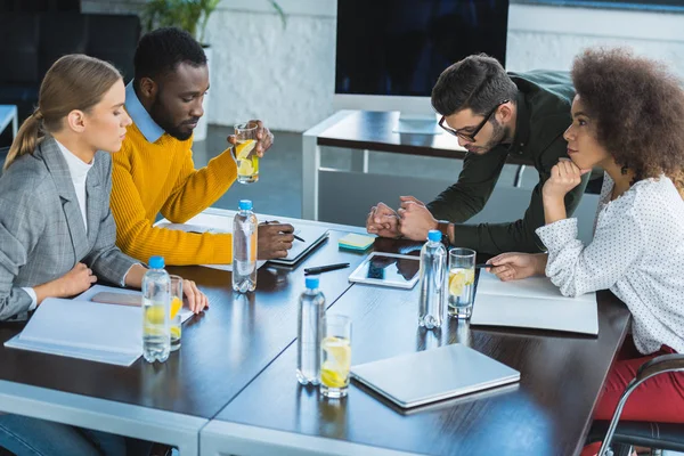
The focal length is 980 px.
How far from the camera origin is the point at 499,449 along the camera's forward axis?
4.83ft

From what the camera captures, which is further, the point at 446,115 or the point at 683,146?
the point at 446,115

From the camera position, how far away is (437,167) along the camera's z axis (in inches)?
240

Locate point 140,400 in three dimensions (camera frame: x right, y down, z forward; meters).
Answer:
(-0.32, 0.28, 1.59)

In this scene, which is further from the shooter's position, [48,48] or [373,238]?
[48,48]

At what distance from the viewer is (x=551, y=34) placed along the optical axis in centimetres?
595

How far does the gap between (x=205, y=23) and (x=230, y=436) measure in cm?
523

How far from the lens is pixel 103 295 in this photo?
2018mm

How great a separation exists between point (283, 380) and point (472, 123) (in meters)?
1.10

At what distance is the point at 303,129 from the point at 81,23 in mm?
1593

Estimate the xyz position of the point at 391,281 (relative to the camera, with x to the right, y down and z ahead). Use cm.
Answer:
(11, 12, 220)

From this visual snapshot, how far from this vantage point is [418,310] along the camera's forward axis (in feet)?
6.45

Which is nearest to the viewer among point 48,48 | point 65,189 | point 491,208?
point 65,189

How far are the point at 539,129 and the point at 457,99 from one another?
242 millimetres

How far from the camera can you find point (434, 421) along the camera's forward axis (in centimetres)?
155

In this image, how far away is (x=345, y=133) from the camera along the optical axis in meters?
3.64

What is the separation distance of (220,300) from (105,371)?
405 millimetres

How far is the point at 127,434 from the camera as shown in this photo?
1545 mm

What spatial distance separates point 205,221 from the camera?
2.62 metres

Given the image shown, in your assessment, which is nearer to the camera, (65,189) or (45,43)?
(65,189)

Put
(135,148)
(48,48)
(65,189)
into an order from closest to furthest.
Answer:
(65,189)
(135,148)
(48,48)

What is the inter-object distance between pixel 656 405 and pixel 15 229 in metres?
1.34

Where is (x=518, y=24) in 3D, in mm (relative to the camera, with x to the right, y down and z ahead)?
(1066, -1232, 5961)
